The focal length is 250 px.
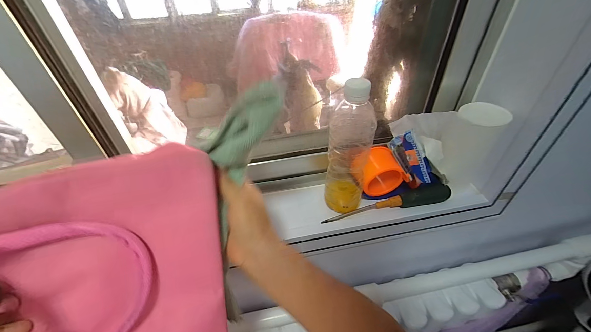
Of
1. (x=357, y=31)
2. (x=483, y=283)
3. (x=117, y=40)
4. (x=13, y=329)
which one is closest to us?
(x=13, y=329)

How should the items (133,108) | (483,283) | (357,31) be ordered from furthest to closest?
(133,108) > (357,31) > (483,283)

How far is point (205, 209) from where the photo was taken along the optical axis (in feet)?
0.886

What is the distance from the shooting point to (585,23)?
0.284 meters

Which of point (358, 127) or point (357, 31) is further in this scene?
point (357, 31)

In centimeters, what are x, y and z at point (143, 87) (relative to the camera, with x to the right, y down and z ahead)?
(-94.4, -48.4, 155.0)

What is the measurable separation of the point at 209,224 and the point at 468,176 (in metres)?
0.443

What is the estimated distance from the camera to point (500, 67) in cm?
44.2

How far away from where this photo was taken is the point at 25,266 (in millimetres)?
213

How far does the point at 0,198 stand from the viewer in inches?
7.68

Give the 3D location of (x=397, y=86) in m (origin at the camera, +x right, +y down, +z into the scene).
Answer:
(0.296, -0.231, 0.728)

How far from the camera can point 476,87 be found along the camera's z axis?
418 millimetres

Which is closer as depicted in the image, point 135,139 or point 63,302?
point 63,302

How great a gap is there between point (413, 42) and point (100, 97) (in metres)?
0.643

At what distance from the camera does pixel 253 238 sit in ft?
0.901

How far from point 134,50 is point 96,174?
0.330 m

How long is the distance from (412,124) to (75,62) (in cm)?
51.2

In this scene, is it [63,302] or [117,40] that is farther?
[117,40]

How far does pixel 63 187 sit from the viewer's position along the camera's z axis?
0.702 feet

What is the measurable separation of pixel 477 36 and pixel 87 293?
0.580m

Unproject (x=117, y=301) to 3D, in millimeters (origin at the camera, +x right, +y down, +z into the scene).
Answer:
(-165, 125, 232)

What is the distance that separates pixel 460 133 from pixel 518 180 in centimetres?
12.3

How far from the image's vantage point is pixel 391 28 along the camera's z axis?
0.584 meters
